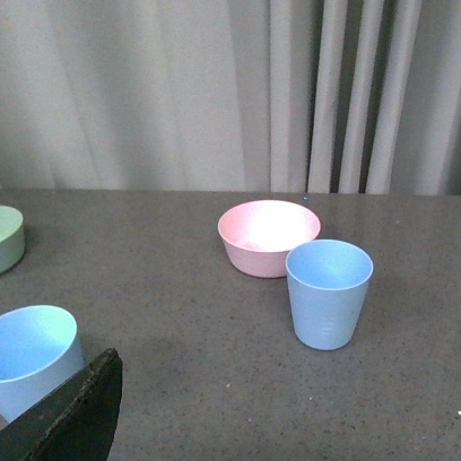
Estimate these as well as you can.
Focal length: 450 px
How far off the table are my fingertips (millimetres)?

About 229 millimetres

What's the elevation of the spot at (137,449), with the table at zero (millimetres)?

About 0 millimetres

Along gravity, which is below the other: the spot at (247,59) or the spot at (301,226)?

The spot at (301,226)

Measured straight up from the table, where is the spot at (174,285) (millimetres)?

About 0 millimetres

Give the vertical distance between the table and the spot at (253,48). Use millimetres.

About 209 millimetres

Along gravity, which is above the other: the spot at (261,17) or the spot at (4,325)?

The spot at (261,17)

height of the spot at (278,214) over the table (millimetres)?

About 31 millimetres

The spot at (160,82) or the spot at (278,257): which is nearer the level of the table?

The spot at (278,257)

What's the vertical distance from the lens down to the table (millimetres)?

About 303 millimetres

